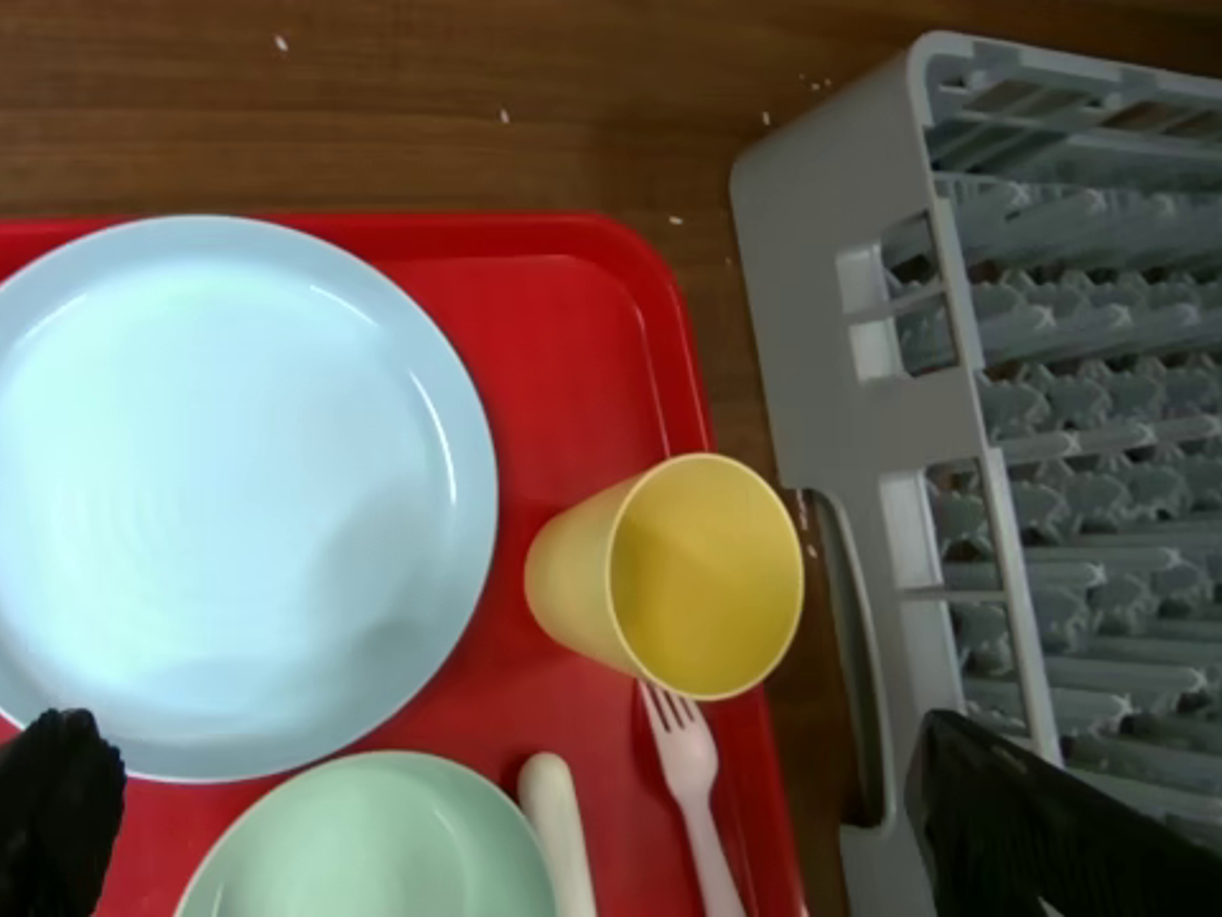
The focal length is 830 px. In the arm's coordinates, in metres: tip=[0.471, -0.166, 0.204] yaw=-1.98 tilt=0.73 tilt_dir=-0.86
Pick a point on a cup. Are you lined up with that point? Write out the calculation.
Cup: pixel (663, 564)
Going straight down, the gripper lands at: (288, 662)
Offset right in the image ≈ 0.134 m
Offset up in the image ≈ 0.037 m
Image right, in the arm's axes = (cos(yaw), sin(yaw)) = (cos(-1.98), sin(-1.98)) = (-0.398, -0.917)
Image up, in the arm's axes = (-sin(yaw), cos(yaw)) = (0.917, -0.398)
Move = offset right × image right + offset up × image up = 0.134 × (-0.398, -0.917) + 0.037 × (0.917, -0.398) = (-0.019, -0.138) m
Goal = tip + move = (0.471, -0.166) + (-0.019, -0.138) = (0.452, -0.304) m
Length of the move = √((-0.019)² + (-0.138)²) = 0.139 m
Lined up (within 0.02 m)? 0.139 ≥ 0.02, so no
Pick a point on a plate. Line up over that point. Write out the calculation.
Plate: pixel (199, 469)
Going straight down, the gripper lands at: (288, 662)
Offset right in the image ≈ -0.034 m
Offset up in the image ≈ 0.065 m
Image right, in the arm's axes = (cos(yaw), sin(yaw)) = (cos(-1.98), sin(-1.98)) = (-0.398, -0.917)
Image up, in the arm's axes = (-sin(yaw), cos(yaw)) = (0.917, -0.398)
Move = offset right × image right + offset up × image up = -0.034 × (-0.398, -0.917) + 0.065 × (0.917, -0.398) = (0.073, 0.005) m
Goal = tip + move = (0.471, -0.166) + (0.073, 0.005) = (0.544, -0.161) m
Length of the move = √(0.073² + 0.005²) = 0.073 m
Already lined up (within 0.02 m)? 0.073 ≥ 0.02, so no
